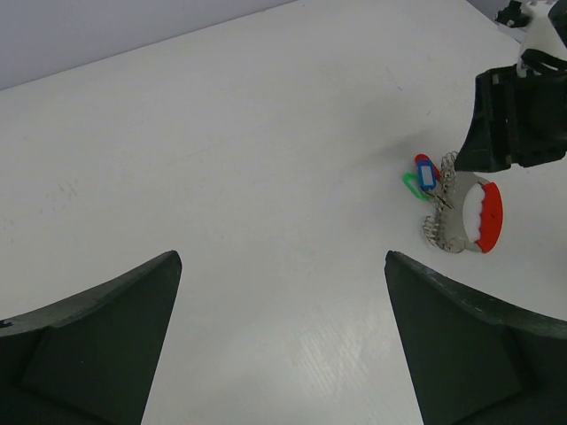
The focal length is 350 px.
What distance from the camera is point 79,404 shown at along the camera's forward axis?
7.8 cm

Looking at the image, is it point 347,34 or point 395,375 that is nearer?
point 395,375

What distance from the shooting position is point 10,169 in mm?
472

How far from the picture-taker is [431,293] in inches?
4.06

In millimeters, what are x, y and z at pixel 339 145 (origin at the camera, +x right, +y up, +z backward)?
(82, 109, -524)

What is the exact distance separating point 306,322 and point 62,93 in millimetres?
507

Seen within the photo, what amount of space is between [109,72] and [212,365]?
0.486m

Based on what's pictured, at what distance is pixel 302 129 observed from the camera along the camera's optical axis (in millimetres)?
533

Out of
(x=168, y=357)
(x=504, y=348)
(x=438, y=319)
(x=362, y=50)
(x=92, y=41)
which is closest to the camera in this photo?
(x=504, y=348)

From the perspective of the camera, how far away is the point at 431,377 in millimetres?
103

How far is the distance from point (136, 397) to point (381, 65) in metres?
0.638

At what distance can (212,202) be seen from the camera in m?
0.468

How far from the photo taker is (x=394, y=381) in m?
0.383

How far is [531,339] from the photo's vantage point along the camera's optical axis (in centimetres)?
6.1

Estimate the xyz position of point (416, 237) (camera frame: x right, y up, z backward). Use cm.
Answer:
(17.5, -2.6, -46.2)

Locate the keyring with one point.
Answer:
[487,217]

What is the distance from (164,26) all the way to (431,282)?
64.8 centimetres
